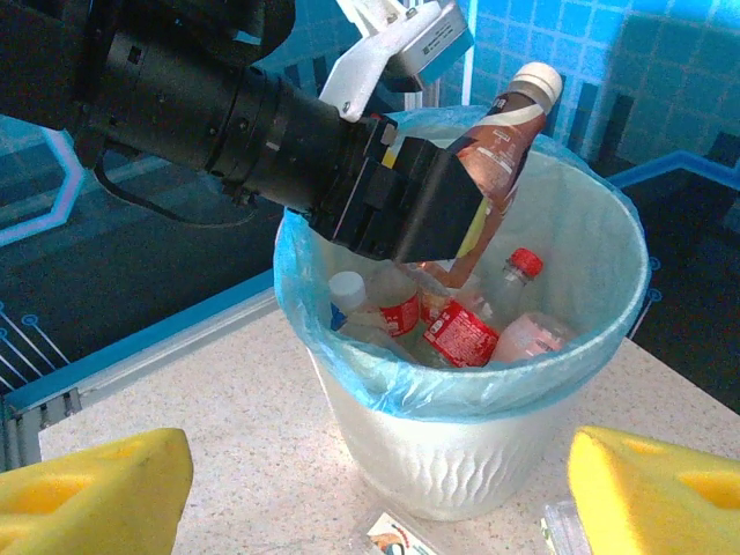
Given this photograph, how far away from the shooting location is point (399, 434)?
316mm

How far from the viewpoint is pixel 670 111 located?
451 mm

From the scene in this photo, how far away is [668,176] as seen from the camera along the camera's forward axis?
1.570ft

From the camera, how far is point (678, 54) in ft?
1.39

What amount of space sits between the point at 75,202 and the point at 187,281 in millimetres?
195

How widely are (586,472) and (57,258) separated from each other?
2.132ft

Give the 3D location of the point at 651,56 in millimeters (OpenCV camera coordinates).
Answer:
(276, -223, 442)

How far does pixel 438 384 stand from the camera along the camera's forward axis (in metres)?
0.24

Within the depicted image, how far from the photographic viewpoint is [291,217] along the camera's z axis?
31.2cm

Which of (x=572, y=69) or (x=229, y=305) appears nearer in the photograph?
(x=572, y=69)

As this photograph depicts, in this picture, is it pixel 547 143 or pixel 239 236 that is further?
pixel 239 236

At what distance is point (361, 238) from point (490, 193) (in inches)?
4.08

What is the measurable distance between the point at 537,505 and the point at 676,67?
17.97 inches

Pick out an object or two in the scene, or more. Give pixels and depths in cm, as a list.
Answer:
- bin [463,463]: 33.7 cm

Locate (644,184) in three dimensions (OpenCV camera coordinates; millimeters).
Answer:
(306, -110, 504)

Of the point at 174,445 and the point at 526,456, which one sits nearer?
the point at 174,445

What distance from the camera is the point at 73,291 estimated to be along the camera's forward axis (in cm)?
60.0

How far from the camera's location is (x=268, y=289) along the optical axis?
747 mm
